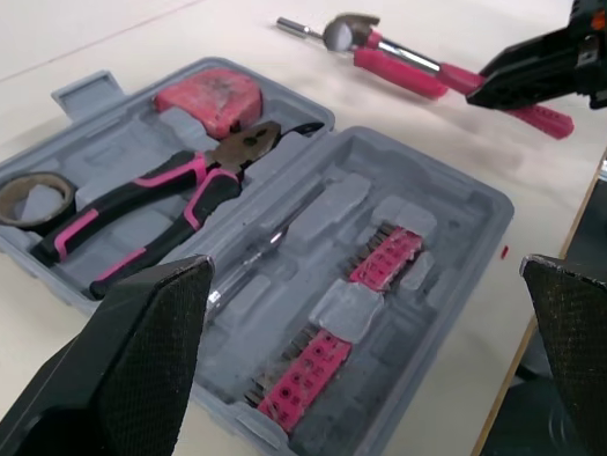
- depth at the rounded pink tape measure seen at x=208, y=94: 31.8 cm
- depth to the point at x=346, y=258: 24.6 cm
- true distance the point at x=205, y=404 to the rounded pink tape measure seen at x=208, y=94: 21.4 cm
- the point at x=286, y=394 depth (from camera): 19.0 cm
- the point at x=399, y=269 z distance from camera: 23.9 cm
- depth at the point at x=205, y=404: 18.1 cm
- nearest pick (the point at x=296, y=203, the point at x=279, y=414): the point at x=279, y=414
